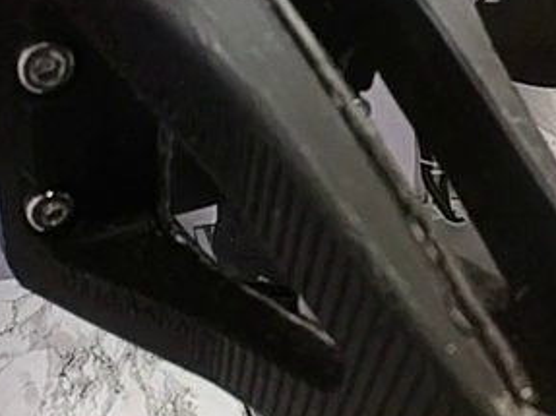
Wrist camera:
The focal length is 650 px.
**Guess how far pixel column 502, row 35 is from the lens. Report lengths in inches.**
around 28.0 inches

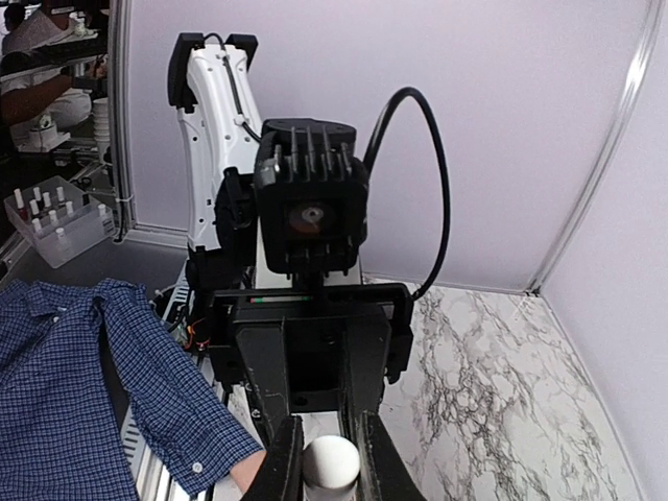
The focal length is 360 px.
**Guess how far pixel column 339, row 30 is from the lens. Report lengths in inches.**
around 21.0 inches

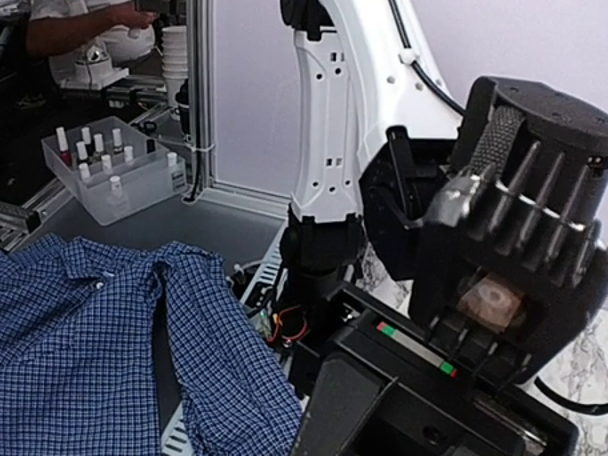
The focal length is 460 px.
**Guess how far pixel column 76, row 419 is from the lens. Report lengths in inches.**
around 15.9 inches

